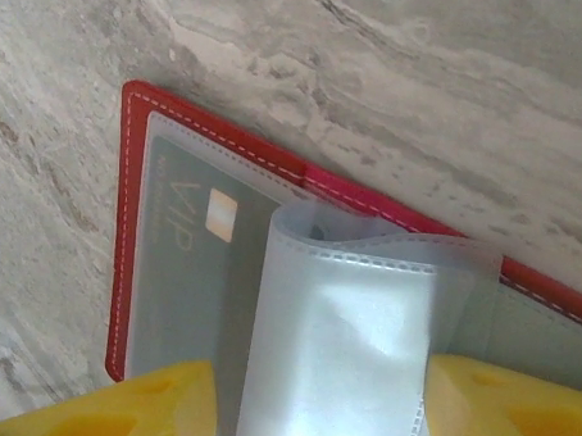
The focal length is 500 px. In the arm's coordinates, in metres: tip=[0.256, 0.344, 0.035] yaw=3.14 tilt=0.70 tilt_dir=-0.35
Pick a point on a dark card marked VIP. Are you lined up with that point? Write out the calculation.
Dark card marked VIP: at (180, 255)
Where the gripper would land if lowered straight down: (329, 375)
Error right in the image ~ -0.059 m
Error up in the image ~ 0.009 m
Image right, in the arm's axes = (cos(yaw), sin(yaw)) = (cos(3.14), sin(3.14)) = (-1.000, 0.002)
Image up, in the arm's axes = (-sin(yaw), cos(yaw)) = (-0.002, -1.000)
Move = error right * image right + error up * image up = -0.059 * (-1.000, 0.002) + 0.009 * (-0.002, -1.000) = (0.059, -0.009) m
Goal = tip + move = (0.256, 0.344) + (0.059, -0.009) = (0.315, 0.335) m
Length of the move = sqrt(0.059**2 + (-0.009)**2) = 0.060 m
Lined up (within 0.02 m)? 0.060 >= 0.02, so no
